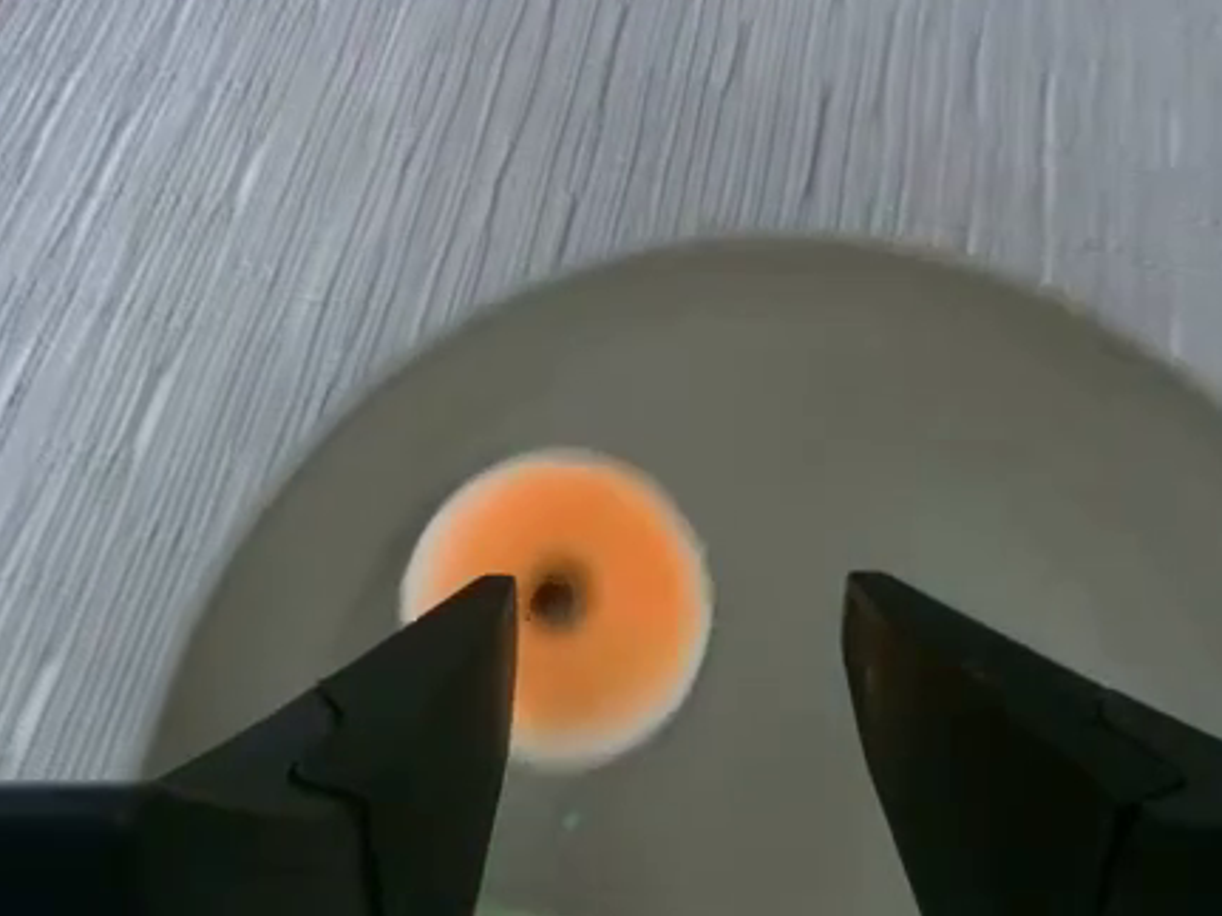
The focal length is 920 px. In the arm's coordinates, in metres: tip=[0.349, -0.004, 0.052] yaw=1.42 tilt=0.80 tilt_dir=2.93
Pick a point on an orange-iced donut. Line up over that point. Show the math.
Orange-iced donut: at (554, 599)
Going straight down, the gripper lands at: (656, 686)
Gap right in the image ≈ -0.016 m
Gap up in the image ≈ 0.014 m
Image right, in the arm's axes = (cos(yaw), sin(yaw)) = (cos(1.42), sin(1.42)) = (0.150, 0.989)
Image up, in the arm's axes = (-sin(yaw), cos(yaw)) = (-0.989, 0.150)
Move = gap right × image right + gap up × image up = -0.016 × (0.150, 0.989) + 0.014 × (-0.989, 0.150) = (-0.016, -0.014) m
Goal = tip + move = (0.349, -0.004) + (-0.016, -0.014) = (0.333, -0.018) m
Distance to move = √((-0.016)² + (-0.014)²) = 0.021 m
Lined up already (within 0.02 m)? 0.021 ≥ 0.02, so no
